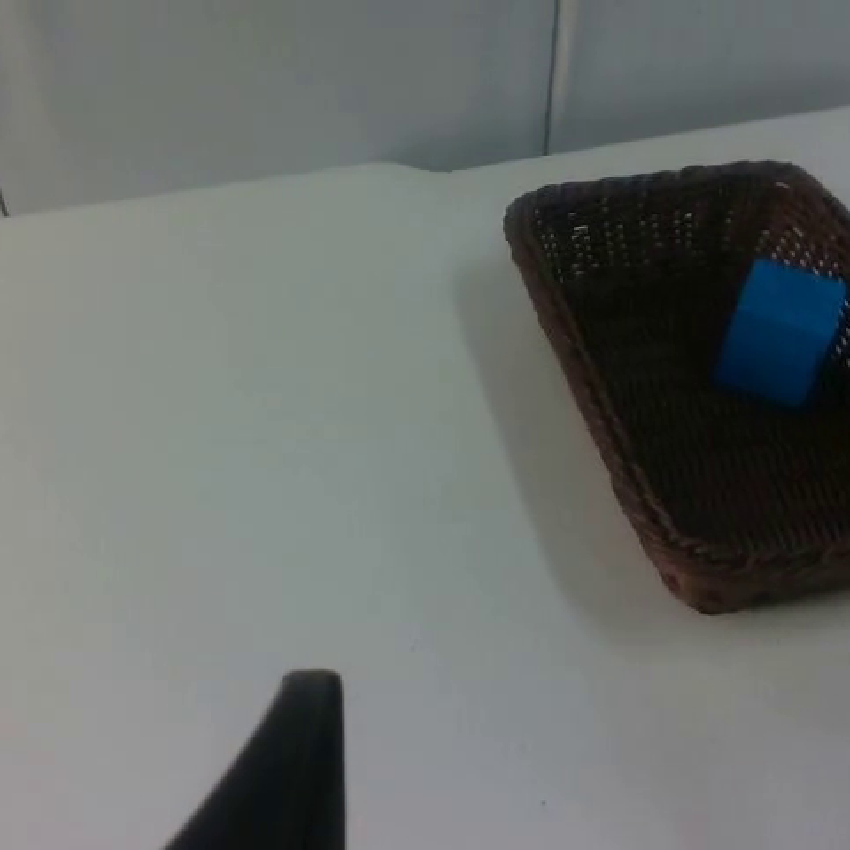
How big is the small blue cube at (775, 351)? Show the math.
True size ~ 6.7 cm
Endpoints: (761, 395), (801, 272)
Apparent size = sqrt((801 - 761)**2 + (395 - 272)**2) = 129 px
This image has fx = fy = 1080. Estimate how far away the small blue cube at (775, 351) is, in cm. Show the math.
Distance from the camera = focal length * true size / apparent size = 1080 * 6.7 / 129 = 56.1 cm
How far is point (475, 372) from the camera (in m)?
0.63
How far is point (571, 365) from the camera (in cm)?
54.1
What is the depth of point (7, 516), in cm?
56.2
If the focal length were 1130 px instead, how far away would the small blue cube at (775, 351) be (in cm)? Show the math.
Distance from the camera = focal length * true size / apparent size = 1130 * 6.7 / 129 = 58.7 cm
